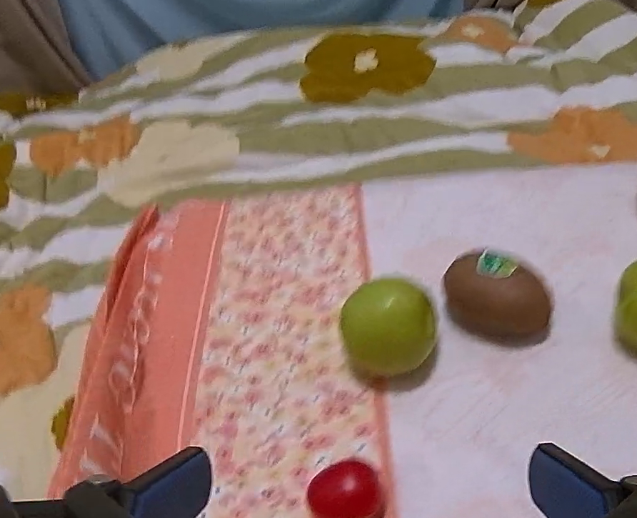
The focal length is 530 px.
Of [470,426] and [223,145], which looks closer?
[470,426]

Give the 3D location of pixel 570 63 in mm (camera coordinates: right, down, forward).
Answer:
(464, -388, 885)

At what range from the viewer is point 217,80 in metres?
1.102

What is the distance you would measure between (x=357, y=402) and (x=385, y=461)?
4.0cm

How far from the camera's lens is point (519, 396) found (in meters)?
0.262

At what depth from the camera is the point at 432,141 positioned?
79.9 centimetres

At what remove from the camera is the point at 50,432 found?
543mm

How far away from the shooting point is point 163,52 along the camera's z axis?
4.145 ft

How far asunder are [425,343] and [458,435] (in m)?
0.051

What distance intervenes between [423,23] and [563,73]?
0.538m

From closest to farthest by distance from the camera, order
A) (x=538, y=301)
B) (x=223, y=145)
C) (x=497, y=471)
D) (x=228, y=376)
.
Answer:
1. (x=497, y=471)
2. (x=538, y=301)
3. (x=228, y=376)
4. (x=223, y=145)

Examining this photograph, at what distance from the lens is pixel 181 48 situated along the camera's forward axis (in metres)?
1.241

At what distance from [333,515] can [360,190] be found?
272 mm

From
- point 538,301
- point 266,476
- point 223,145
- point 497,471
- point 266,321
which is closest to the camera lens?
point 497,471

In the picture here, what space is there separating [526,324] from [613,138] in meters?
0.632

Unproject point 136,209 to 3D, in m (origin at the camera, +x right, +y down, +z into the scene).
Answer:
(-0.295, -0.085, 0.831)

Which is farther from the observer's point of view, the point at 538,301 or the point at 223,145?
the point at 223,145

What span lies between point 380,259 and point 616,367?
6.71 inches

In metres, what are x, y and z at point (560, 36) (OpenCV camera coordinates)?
(0.542, -0.538, 1.079)

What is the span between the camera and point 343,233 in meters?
0.390

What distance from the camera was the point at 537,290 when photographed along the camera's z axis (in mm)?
279

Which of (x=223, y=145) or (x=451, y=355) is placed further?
(x=223, y=145)

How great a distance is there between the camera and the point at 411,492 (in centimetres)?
23.4
